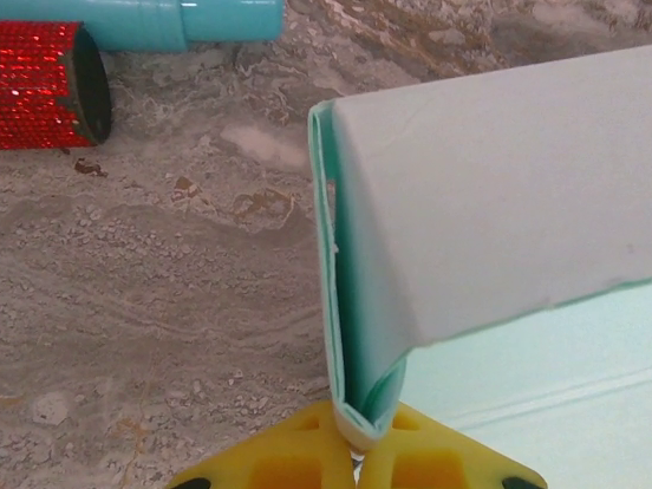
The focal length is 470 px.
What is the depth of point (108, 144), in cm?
17.0
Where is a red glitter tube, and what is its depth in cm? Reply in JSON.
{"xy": [36, 80], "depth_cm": 13.5}
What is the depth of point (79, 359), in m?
0.150
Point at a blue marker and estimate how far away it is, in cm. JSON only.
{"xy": [132, 12], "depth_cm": 15.6}
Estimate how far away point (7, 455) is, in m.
0.140
